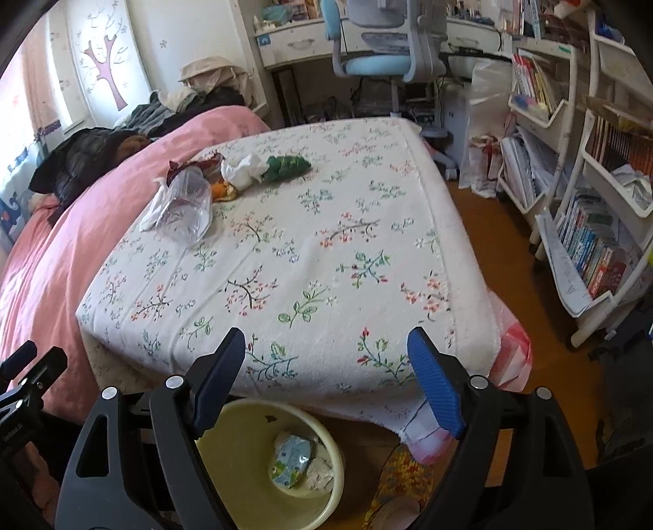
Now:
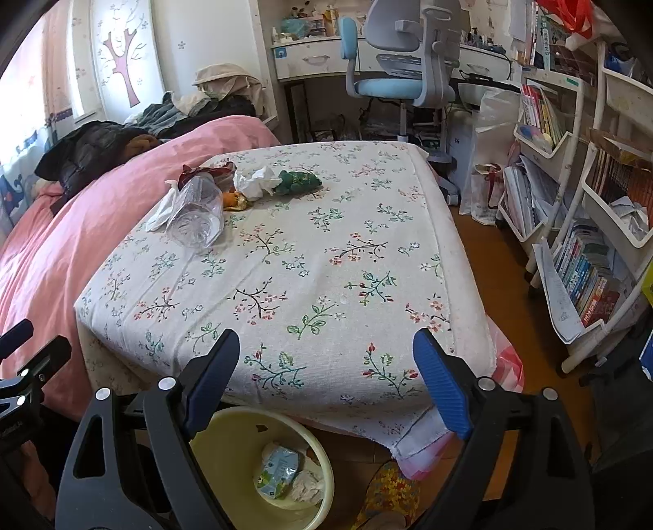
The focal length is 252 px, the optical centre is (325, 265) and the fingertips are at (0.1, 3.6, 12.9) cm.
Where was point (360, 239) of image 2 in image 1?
[351, 219]
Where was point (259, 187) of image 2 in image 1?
[248, 175]
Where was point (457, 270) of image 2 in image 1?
[455, 245]
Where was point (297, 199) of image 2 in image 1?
[287, 183]
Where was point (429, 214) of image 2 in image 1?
[423, 188]
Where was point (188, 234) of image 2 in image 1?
[178, 230]
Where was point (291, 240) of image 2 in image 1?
[281, 225]
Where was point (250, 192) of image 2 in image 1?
[238, 181]
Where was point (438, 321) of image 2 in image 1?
[436, 301]
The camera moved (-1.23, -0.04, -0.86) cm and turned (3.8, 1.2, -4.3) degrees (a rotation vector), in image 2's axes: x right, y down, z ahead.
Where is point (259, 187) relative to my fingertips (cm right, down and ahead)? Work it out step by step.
Match in image 1: (248, 175)
Lens distortion: too large to triangulate
Depth by eye ≈ 32.2 cm
Right of the camera ≈ -8.8 cm
Down from the camera ≈ -10.5 cm
From the fingertips = (right, down, depth) - fingertips = (-8.8, -10.5, 32.2) - (0.1, 3.6, 12.9) = (-8.9, -14.1, 19.3) cm
Is that point where the fingertips would close? no
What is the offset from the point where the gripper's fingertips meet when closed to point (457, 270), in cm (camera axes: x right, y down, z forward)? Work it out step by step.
Match in image 1: (455, 245)
Lens distortion: too large to triangulate
Depth by eye ≈ 20.2 cm
Right of the camera ≈ 11.8 cm
Down from the camera ≈ 0.5 cm
From the fingertips = (right, down, depth) - fingertips = (11.8, 0.5, 20.2) - (0.1, 3.6, 12.9) = (11.7, -3.1, 7.3) cm
Is that point where the fingertips would close? no
